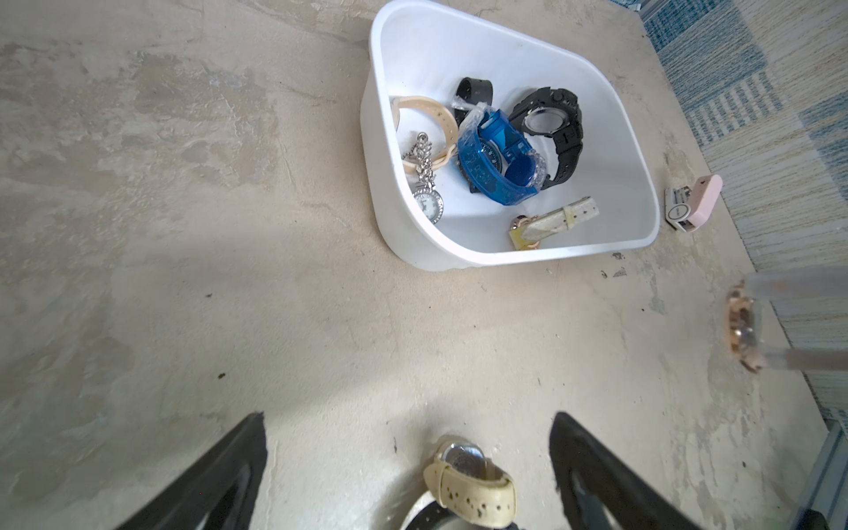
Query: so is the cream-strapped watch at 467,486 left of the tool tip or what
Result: No
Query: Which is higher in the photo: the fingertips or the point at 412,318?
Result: The point at 412,318
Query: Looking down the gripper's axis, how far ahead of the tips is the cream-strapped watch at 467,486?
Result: Approx. 1.6 centimeters
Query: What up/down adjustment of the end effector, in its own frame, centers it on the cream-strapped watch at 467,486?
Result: 6.4 centimeters down
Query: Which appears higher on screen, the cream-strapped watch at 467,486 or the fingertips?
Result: The fingertips
